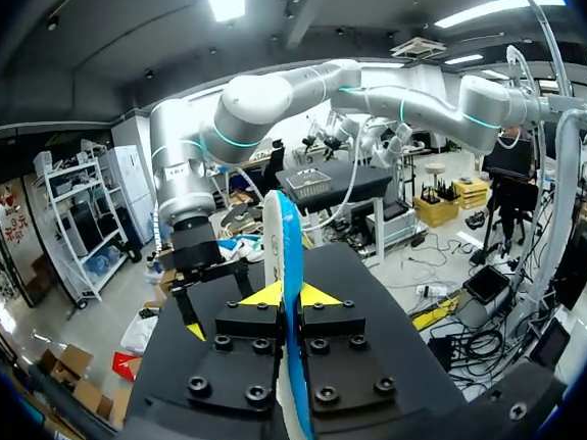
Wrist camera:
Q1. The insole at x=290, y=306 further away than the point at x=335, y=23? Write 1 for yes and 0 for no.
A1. 0

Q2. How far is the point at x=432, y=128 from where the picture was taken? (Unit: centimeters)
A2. Approximately 44.2 cm.

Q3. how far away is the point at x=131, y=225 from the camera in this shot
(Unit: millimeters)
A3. It's 3107 mm away.

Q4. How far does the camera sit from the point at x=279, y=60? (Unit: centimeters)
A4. I'd say 358.1 cm.

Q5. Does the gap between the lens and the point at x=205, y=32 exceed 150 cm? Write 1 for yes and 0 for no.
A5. 1

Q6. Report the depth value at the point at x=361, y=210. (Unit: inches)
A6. 86.1 in, roughly.

